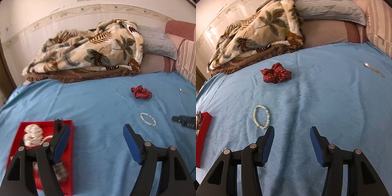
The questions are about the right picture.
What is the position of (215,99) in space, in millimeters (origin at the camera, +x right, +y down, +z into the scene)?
(-398, -2, 346)

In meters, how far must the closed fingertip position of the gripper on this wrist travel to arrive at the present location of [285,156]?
0.059

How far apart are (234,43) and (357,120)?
1.946 feet

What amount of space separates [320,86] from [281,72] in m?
0.117

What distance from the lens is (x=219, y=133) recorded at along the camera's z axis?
0.204m

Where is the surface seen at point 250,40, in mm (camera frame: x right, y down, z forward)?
(-209, -287, 354)

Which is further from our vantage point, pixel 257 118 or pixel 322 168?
pixel 257 118

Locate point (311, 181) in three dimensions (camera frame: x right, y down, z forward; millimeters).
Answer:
(29, 129, 98)

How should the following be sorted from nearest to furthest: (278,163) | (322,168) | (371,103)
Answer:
(322,168)
(278,163)
(371,103)

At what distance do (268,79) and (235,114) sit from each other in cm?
14.6

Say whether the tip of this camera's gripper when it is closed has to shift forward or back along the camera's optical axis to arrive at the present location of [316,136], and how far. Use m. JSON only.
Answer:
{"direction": "back", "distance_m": 0.028}

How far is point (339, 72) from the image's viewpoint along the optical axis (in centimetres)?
24.0

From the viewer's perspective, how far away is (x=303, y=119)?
180 mm

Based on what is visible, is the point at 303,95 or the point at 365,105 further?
the point at 303,95

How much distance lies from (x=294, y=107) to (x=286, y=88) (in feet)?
0.235

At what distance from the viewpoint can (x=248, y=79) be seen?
1.148ft

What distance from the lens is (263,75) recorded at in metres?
0.278

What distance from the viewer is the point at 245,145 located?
0.165 m

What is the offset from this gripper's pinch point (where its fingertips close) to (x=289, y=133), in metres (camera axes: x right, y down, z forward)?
(-0.007, 0.021, 0.040)

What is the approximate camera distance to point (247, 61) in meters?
0.448

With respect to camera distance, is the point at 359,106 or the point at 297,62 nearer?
the point at 359,106

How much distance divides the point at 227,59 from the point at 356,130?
654mm

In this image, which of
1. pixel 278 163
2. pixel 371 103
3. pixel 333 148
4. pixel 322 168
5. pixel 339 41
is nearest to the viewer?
pixel 333 148

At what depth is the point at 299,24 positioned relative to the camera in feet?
1.153

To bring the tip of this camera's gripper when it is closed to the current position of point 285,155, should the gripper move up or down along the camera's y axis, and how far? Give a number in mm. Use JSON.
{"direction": "down", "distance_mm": 54}

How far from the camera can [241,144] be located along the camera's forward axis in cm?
16.9

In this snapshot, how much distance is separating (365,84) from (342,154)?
211 mm
